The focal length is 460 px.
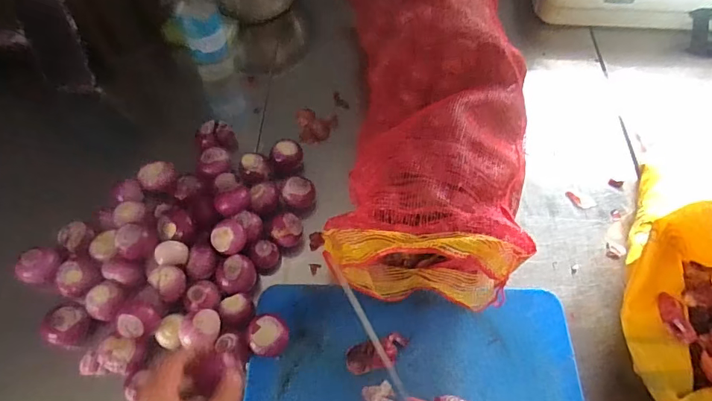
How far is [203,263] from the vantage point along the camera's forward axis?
0.601 meters

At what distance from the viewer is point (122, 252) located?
58.0 cm

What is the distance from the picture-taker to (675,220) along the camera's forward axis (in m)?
0.447

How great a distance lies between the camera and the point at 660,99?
79.1 cm

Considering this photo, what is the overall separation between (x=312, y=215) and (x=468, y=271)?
0.786 ft

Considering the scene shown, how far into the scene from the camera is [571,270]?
0.633 metres

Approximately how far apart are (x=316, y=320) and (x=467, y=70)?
423 mm

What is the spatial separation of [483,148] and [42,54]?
0.740m

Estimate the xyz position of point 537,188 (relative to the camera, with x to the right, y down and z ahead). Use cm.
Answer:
(28.2, -1.9, 70.2)

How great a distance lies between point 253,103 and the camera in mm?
863

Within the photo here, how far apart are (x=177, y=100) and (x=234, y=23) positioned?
0.647 ft

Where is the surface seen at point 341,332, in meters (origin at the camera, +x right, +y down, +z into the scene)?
(-0.017, 0.163, 0.565)

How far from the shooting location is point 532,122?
2.541 feet

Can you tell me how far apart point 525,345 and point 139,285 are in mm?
495

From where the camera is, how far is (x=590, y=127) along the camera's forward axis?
0.773 m

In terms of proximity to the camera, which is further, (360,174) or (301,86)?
(301,86)

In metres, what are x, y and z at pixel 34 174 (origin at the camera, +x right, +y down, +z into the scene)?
(-0.535, -0.043, 0.767)

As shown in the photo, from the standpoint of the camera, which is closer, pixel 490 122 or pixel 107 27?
pixel 490 122

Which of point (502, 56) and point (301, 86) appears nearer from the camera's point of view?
point (502, 56)

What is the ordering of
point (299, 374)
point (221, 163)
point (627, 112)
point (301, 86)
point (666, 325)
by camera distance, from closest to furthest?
point (666, 325)
point (299, 374)
point (221, 163)
point (627, 112)
point (301, 86)

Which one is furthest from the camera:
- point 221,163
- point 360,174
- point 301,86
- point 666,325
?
point 301,86

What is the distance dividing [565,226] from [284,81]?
1.961 ft

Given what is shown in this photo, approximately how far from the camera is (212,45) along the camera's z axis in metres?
0.758
